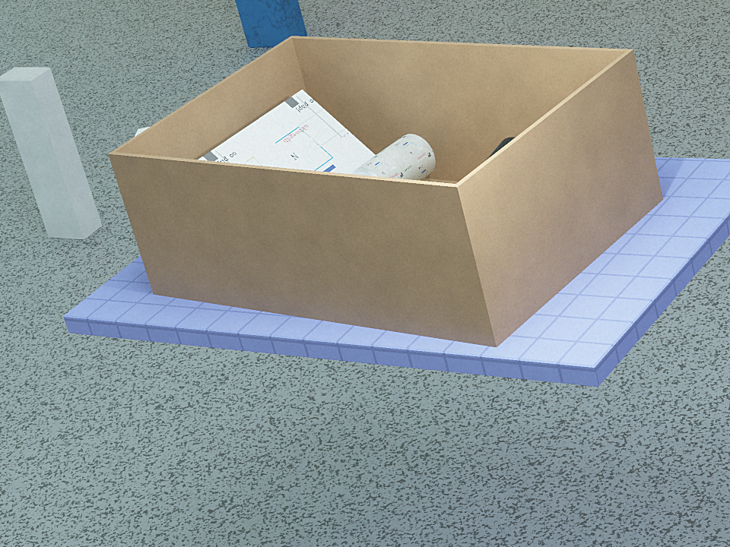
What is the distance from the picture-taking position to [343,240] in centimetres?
262.6

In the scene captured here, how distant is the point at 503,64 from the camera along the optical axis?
2855 millimetres

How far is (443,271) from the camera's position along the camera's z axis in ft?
8.334

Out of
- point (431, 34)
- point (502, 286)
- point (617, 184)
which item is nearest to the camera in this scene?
point (502, 286)

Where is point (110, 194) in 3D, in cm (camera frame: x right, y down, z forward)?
(-61.2, -18.9, 502.0)

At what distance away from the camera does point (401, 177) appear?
2899mm

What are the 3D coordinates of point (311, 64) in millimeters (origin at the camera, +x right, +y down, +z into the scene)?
(-79, -310, 3087)

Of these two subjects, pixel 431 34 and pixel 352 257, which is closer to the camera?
pixel 352 257

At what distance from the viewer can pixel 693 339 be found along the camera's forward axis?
12.186 feet

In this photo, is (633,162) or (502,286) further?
(633,162)

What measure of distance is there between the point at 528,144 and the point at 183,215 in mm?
513

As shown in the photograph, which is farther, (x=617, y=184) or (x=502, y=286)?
(x=617, y=184)

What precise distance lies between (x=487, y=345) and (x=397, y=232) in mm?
177

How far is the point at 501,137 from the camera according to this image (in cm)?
292.2

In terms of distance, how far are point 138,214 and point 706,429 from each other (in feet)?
3.612

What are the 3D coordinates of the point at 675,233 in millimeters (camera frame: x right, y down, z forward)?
(403, -52, 2706)

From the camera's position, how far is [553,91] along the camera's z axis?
9.260ft

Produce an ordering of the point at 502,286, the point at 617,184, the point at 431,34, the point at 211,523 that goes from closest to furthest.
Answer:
the point at 502,286 < the point at 617,184 < the point at 211,523 < the point at 431,34

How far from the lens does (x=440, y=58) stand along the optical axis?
115.00 inches

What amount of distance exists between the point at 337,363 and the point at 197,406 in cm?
27.7

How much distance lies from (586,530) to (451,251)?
895 millimetres

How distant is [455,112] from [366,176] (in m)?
0.437

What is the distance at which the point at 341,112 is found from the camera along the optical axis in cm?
309.8
